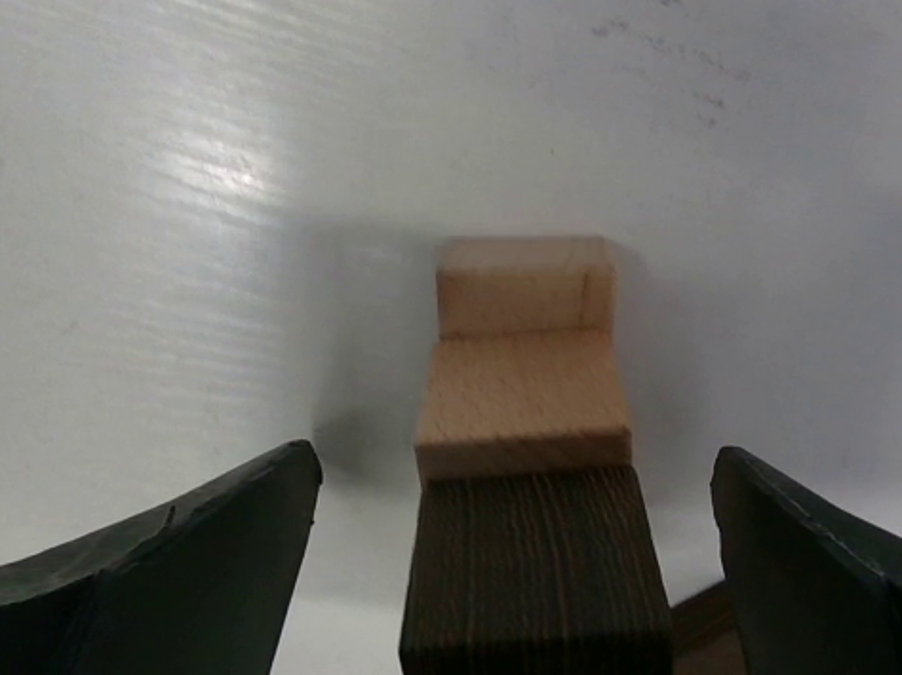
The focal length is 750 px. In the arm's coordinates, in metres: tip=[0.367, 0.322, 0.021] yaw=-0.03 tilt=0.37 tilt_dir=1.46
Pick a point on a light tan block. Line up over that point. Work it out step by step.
Light tan block: pixel (516, 402)
Going straight down, the gripper lands at: (511, 461)
Error right in the picture ~ 0.002 m
Error up in the picture ~ 0.032 m
Picture right, in the arm's axes = (cos(yaw), sin(yaw)) = (cos(-0.03), sin(-0.03)) = (1.000, -0.030)
Picture up, in the arm's axes = (-sin(yaw), cos(yaw)) = (0.030, 1.000)
Move = error right * picture right + error up * picture up = 0.002 * (1.000, -0.030) + 0.032 * (0.030, 1.000) = (0.003, 0.032) m
New position = tip + move = (0.367, 0.322) + (0.003, 0.032) = (0.370, 0.354) m
Length of the move = sqrt(0.003**2 + 0.032**2) = 0.032 m
Lined up to begin with (within 0.02 m)? 0.032 >= 0.02, so no
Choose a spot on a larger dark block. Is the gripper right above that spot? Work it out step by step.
Larger dark block: pixel (537, 620)
Going straight down, the gripper lands at: (511, 461)
Error right in the picture ~ 0.004 m
Error up in the picture ~ 0.026 m (as if seen from straight overhead; perspective puts the point's pixel below the landing spot)
Picture right, in the arm's axes = (cos(yaw), sin(yaw)) = (cos(-0.03), sin(-0.03)) = (1.000, -0.030)
Picture up, in the arm's axes = (-sin(yaw), cos(yaw)) = (0.030, 1.000)
Move = error right * picture right + error up * picture up = 0.004 * (1.000, -0.030) + 0.026 * (0.030, 1.000) = (0.005, 0.026) m
New position = tip + move = (0.367, 0.322) + (0.005, 0.026) = (0.372, 0.348) m
Length of the move = sqrt(0.005**2 + 0.026**2) = 0.026 m
Lined up (within 0.02 m)? 0.026 >= 0.02, so no
